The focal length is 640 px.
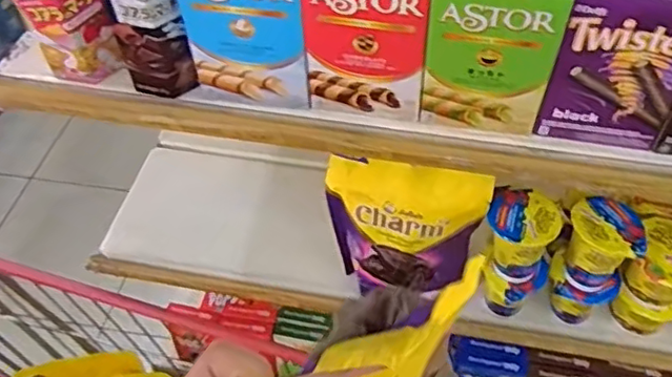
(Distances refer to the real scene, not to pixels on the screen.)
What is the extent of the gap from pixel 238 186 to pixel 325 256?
0.14 m

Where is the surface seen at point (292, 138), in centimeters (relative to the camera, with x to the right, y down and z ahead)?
(-3.3, -4.2, 51.0)

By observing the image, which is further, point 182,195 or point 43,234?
point 43,234

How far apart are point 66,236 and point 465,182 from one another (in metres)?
1.60

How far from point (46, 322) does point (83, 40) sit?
1.778ft

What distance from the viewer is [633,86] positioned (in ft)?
1.38

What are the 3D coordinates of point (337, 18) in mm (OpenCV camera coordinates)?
(1, -115, 417)

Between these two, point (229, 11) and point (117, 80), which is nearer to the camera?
point (229, 11)

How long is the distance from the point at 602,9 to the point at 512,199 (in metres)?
0.26

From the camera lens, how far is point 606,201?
61.3 cm

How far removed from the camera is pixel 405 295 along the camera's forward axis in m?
0.45

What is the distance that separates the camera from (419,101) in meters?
0.47

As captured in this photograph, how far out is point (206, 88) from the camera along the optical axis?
1.657 feet

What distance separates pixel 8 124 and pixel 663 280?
1.84 metres

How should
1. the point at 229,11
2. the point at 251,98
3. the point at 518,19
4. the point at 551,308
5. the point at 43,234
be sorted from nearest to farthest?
the point at 518,19, the point at 229,11, the point at 251,98, the point at 551,308, the point at 43,234

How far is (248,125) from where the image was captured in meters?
0.51

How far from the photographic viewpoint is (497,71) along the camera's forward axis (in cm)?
42.9

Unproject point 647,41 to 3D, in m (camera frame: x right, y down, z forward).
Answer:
(0.199, -0.094, 0.387)

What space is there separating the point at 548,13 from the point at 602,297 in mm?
361

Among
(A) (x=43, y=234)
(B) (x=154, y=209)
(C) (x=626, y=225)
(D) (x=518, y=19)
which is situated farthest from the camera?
(A) (x=43, y=234)

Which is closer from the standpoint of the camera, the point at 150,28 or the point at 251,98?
the point at 150,28

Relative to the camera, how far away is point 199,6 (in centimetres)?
42.6

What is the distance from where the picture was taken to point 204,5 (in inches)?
16.77
